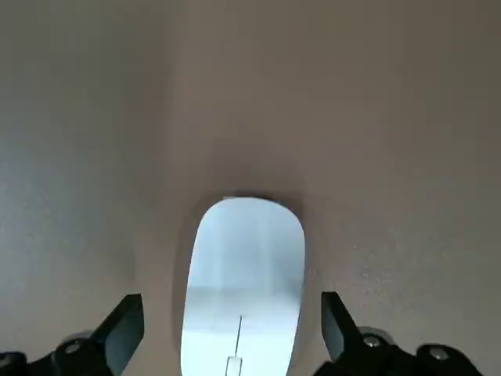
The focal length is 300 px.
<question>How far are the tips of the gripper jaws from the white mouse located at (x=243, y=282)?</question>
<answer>About 9 millimetres.</answer>
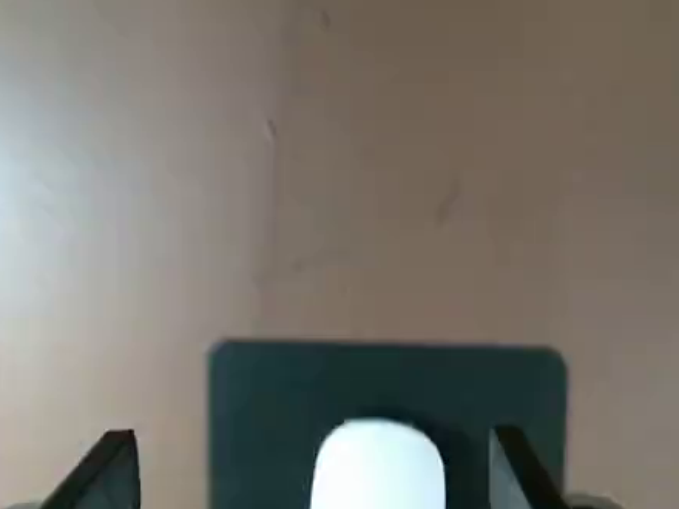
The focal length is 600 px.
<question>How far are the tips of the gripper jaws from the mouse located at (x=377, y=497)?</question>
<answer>About 129 millimetres.</answer>
